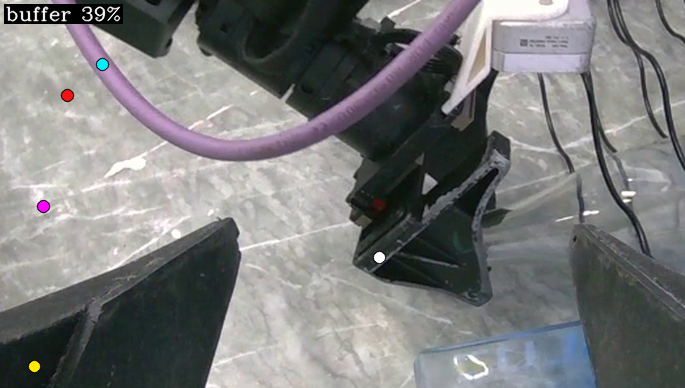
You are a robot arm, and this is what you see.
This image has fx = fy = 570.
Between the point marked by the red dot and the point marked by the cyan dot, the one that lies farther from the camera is the point marked by the red dot.
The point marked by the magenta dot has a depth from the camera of 19 inches.
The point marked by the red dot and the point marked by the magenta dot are 4 inches apart.
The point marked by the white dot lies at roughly 11 inches from the camera.
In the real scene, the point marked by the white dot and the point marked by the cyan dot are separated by 6 inches, point to point.
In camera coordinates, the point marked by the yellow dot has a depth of 3 inches.
